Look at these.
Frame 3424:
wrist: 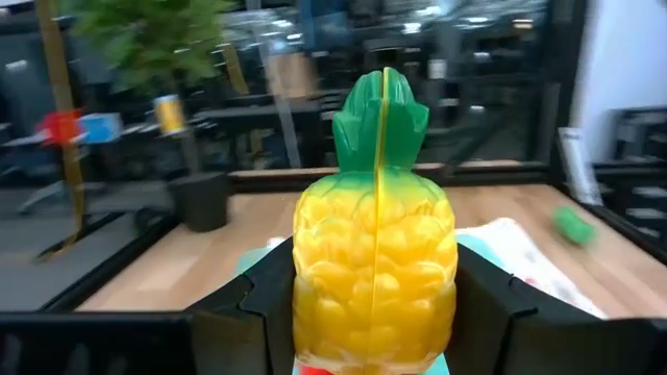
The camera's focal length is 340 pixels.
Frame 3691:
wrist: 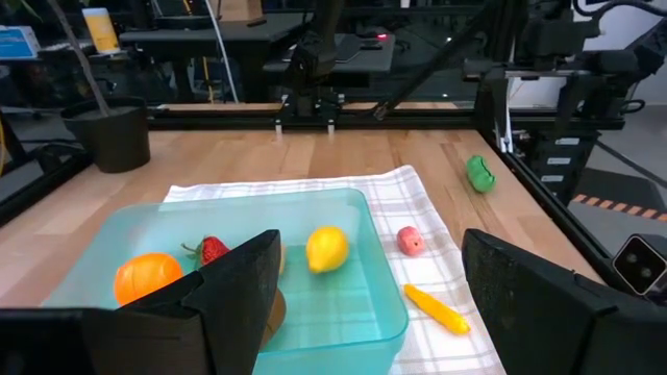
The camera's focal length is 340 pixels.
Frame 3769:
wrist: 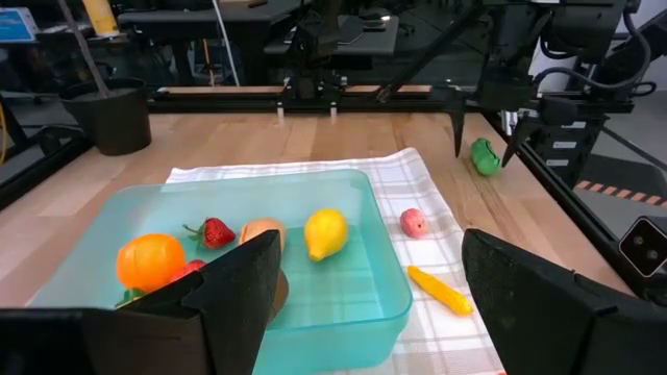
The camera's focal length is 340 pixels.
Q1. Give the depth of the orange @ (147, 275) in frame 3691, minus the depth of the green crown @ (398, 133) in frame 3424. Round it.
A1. 21 cm

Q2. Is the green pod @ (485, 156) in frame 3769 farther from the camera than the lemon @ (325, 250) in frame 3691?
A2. yes

